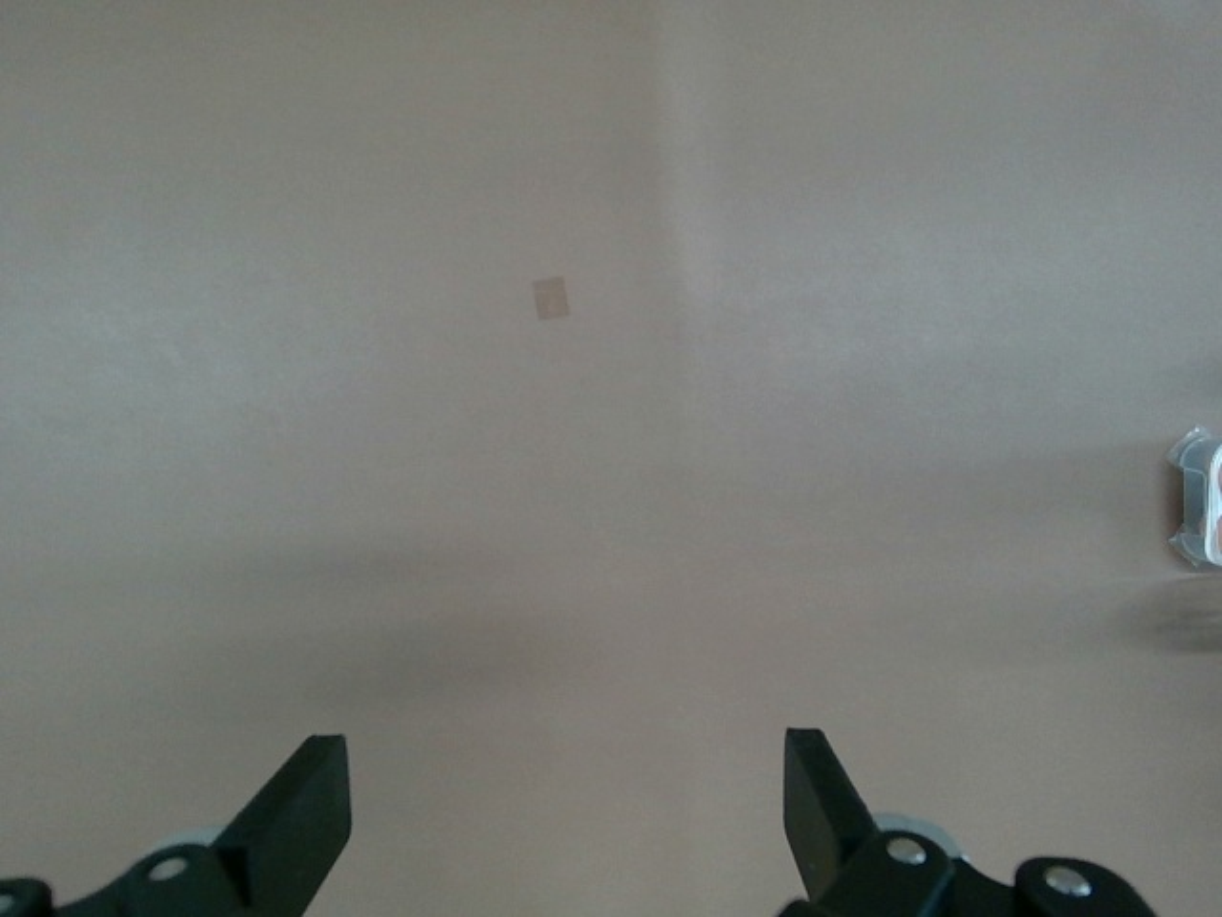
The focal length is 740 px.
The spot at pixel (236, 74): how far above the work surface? approx. 0.0 cm
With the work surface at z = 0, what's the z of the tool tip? approx. 40.6 cm
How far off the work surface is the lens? approx. 56.3 cm
